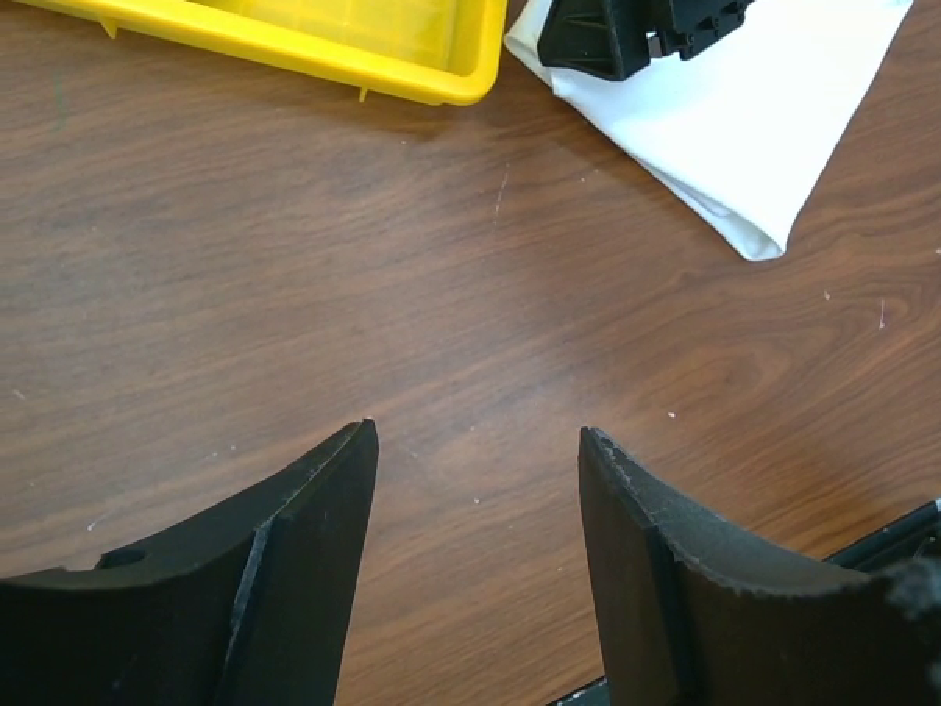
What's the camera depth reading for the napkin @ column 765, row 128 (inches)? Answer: 17.4
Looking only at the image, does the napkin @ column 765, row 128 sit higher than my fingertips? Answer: yes
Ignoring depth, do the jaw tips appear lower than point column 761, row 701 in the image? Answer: no
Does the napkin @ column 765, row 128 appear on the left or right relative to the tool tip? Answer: right
